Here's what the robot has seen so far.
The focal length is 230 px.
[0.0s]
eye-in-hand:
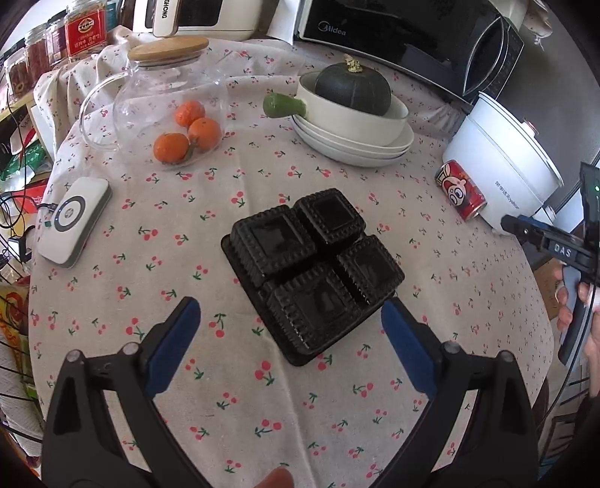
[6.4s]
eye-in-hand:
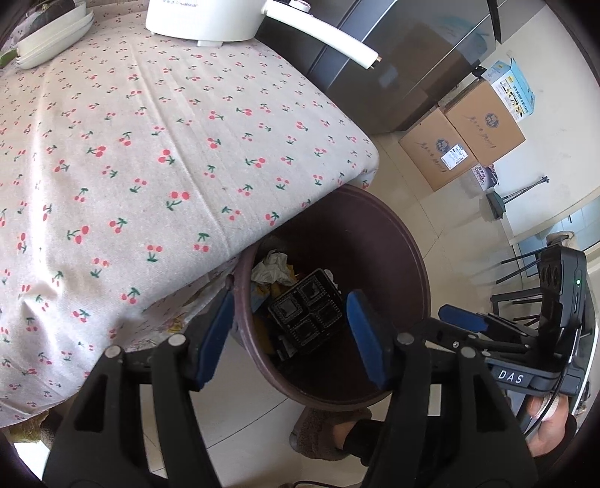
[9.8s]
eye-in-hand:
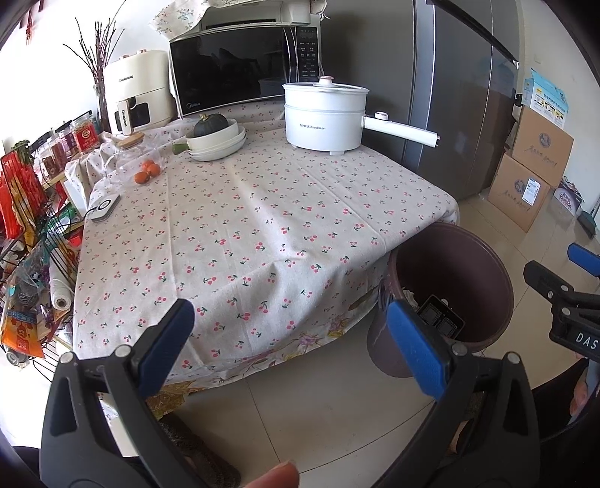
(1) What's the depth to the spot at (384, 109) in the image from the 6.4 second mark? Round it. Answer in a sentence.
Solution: It's 65 centimetres away.
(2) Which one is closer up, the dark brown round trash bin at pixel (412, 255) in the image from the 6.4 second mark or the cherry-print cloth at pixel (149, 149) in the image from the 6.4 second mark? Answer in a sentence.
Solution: The cherry-print cloth is closest.
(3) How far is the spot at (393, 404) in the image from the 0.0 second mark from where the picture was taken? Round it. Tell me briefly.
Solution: Somewhere near 13 centimetres.
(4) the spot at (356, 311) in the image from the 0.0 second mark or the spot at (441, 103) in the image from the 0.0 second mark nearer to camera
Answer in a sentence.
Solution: The spot at (356, 311) in the image from the 0.0 second mark sits closer.
